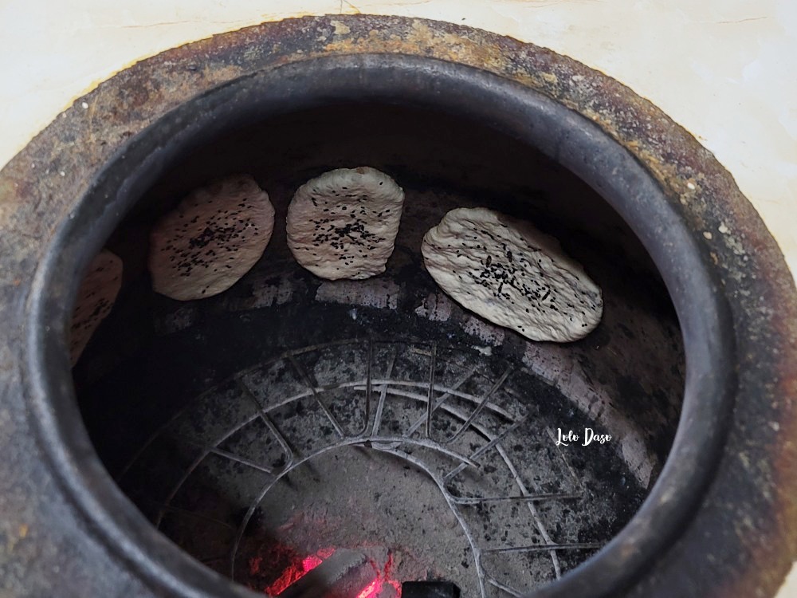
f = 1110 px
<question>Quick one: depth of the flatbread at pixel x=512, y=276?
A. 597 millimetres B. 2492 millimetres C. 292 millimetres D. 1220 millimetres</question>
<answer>D</answer>
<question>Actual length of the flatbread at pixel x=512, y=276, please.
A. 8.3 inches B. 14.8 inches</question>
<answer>A</answer>
